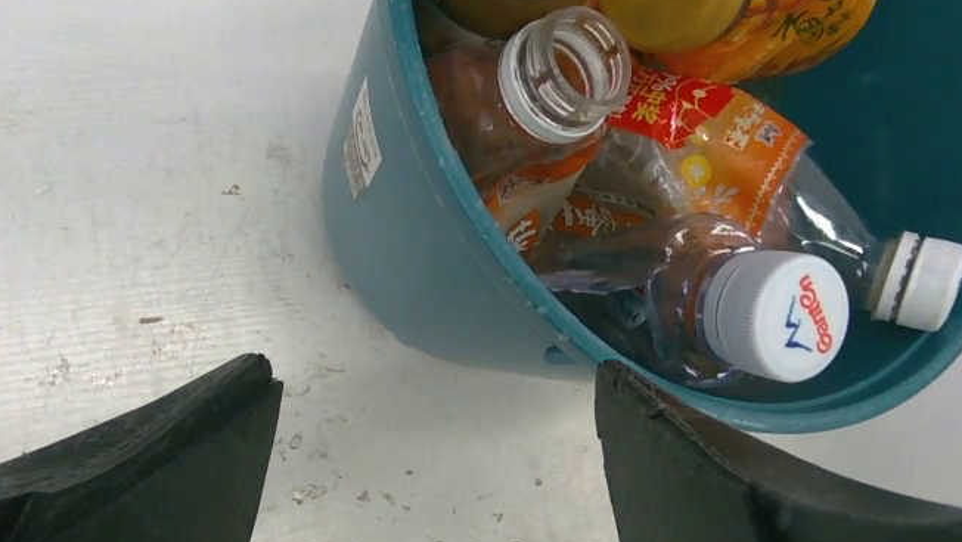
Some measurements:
[request] If a plan requires the white cap at (776, 296) to be left of the gripper in the camera view, is that requirement met?
[reply] No
[request] Bucketing x into two bins where bin 0 is the right half, which does the bottle at (736, 8) fall in, column 0 or column 1?
[reply] Column 0
[request] In the camera image, which side of the white cap at (776, 296), left or right, is the one farther from the gripper?
[reply] Right
